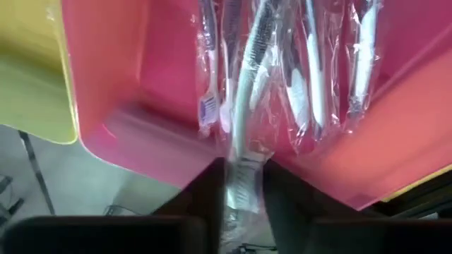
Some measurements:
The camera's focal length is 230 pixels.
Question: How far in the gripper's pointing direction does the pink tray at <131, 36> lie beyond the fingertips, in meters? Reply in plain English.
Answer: Measured along the approach axis, the fingertips are short of the pink tray at <131, 36> by 0.069 meters.

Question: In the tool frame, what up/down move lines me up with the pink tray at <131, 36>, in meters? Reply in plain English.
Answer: The up/down offset of the pink tray at <131, 36> from the tool axis, in the gripper's own frame, is 0.062 meters up.

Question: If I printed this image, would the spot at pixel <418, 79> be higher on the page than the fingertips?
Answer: Yes.

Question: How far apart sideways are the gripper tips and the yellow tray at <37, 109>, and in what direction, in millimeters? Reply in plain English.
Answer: The horizontal offset in the image from the tool tip to the yellow tray at <37, 109> is 145 millimeters left.

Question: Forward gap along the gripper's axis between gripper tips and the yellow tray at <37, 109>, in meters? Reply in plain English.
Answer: Measured along the approach axis, the fingertips are short of the yellow tray at <37, 109> by 0.057 meters.

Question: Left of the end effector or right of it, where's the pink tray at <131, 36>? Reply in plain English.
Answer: The side of the gripper that the pink tray at <131, 36> is on is the left.

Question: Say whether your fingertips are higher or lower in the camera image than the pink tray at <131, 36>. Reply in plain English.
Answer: In the camera image, the fingertips appear lower than the pink tray at <131, 36>.

